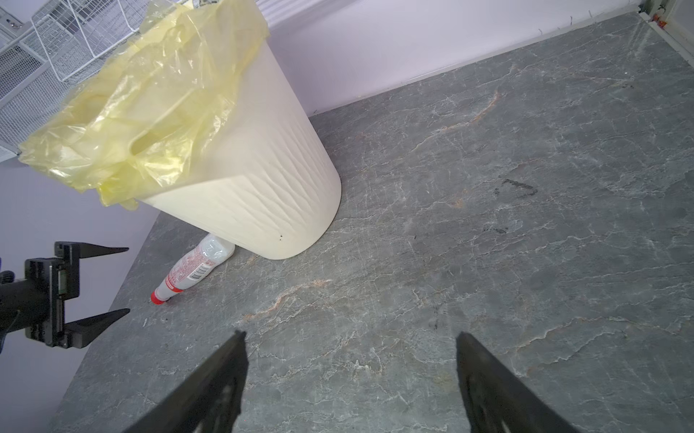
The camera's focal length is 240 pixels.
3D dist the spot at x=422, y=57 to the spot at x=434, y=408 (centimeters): 57.9
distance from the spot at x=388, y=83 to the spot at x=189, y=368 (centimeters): 65.3
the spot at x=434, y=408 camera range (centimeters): 25.9
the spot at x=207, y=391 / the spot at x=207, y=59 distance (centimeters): 21.4
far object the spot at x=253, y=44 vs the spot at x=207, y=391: spot at x=253, y=44
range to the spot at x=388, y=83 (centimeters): 56.7
